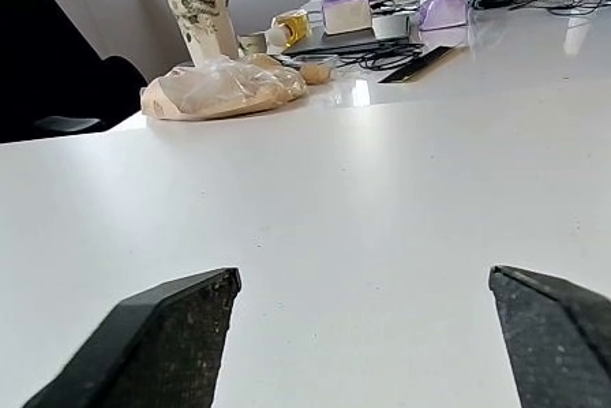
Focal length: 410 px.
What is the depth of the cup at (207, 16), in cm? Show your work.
Real size ~ 7.4 cm
Edge pixels: (178, 24), (228, 11)
Size in the image = sqrt((228 - 178)**2 + (24 - 11)**2) = 52 px
Distance = focal length * real size / size in the image = 410 * 7.4 / 52 = 58.3 cm
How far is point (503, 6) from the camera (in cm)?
102.2
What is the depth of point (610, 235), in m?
0.240
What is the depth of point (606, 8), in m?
0.848
